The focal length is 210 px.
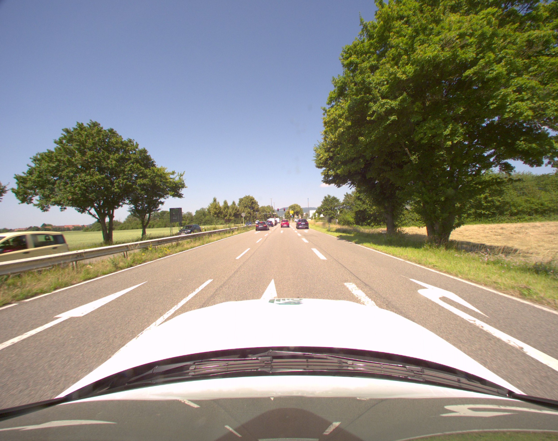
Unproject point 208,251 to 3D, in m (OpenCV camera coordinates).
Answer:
(-3.77, 1.62, 10.58)

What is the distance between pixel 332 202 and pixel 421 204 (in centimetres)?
5452

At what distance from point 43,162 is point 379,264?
29.4m

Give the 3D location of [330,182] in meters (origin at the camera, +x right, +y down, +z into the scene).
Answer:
(4.44, -3.36, 19.43)

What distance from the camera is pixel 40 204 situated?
19.4 m

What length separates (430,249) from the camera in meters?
9.25

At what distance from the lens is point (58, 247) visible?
7.83m

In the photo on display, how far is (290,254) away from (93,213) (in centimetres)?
2650

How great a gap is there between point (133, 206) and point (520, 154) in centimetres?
3485

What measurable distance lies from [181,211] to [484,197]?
183ft

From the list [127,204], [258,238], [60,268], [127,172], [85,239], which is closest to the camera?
[60,268]

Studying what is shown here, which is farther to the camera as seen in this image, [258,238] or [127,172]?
[127,172]

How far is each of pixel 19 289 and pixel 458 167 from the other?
14486 mm

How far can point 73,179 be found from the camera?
19751 mm

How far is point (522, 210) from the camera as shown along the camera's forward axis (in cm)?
3988

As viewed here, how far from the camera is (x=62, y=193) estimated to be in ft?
62.2

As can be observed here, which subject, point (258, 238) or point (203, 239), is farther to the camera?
point (258, 238)

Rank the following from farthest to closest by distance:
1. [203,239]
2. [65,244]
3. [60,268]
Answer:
[203,239] > [65,244] > [60,268]

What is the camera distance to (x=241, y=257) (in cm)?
869

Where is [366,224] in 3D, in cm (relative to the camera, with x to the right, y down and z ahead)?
(1747, 118, 4373)

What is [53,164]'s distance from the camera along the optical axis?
821 inches

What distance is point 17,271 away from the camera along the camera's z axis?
15.9 ft

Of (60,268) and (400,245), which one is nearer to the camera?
(60,268)
